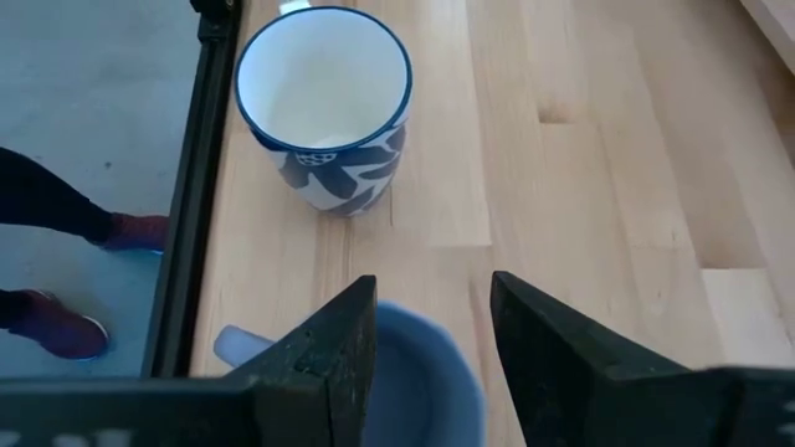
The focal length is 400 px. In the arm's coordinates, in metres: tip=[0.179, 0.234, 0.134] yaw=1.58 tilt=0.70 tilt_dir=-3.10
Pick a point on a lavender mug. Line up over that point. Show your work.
Lavender mug: pixel (416, 374)
Where the gripper would land: (426, 316)
Error right in the picture ≈ -0.002 m
Error up in the picture ≈ -0.024 m
Picture right, in the arm's axes = (cos(yaw), sin(yaw)) = (cos(1.58), sin(1.58)) = (-0.009, 1.000)
Picture up, in the arm's axes = (-sin(yaw), cos(yaw)) = (-1.000, -0.009)
Move = error right × picture right + error up × picture up = -0.002 × (-0.009, 1.000) + (-0.024) × (-1.000, -0.009) = (0.024, -0.002) m
Goal = tip + move = (0.179, 0.234) + (0.024, -0.002) = (0.203, 0.232) m
Distance to move = √(0.024² + (-0.002)²) = 0.024 m
Lined up before moving (within 0.02 m)? 0.024 ≥ 0.02, so no
